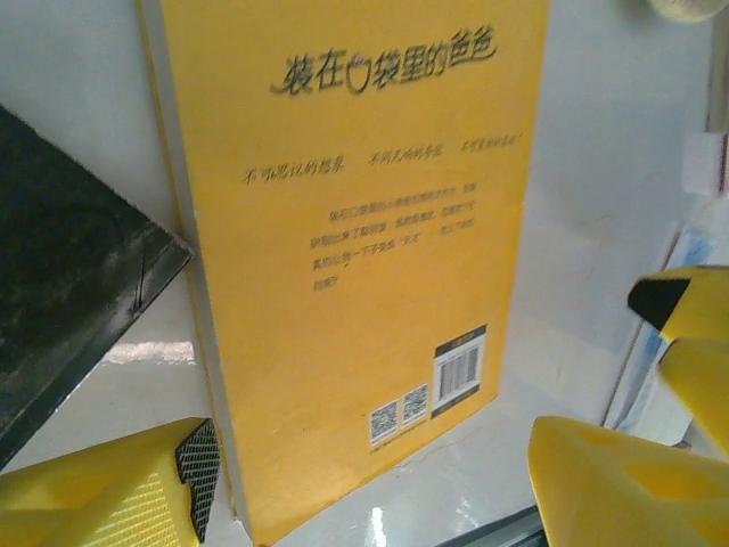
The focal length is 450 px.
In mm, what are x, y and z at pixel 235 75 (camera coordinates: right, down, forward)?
(-31, -47, 107)

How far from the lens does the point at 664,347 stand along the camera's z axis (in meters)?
0.394

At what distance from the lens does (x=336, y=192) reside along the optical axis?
5.32 inches

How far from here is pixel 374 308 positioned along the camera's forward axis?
16.0 cm

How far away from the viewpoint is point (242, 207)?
119 millimetres

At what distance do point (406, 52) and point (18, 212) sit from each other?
0.358ft

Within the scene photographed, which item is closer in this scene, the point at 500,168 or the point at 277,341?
the point at 277,341

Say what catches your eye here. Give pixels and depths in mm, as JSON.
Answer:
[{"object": "yellow book", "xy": [354, 228], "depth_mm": 144}]

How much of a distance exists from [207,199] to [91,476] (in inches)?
2.61

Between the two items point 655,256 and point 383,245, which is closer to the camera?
point 383,245

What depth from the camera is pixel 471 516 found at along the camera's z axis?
0.295 m

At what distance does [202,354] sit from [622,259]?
28.5 centimetres

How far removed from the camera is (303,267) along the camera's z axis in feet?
0.448

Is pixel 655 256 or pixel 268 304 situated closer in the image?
pixel 268 304

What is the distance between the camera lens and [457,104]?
0.154 metres

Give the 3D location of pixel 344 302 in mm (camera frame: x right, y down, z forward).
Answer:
(-7, 10, 151)

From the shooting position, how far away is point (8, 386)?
104mm

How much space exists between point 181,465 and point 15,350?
0.056 metres
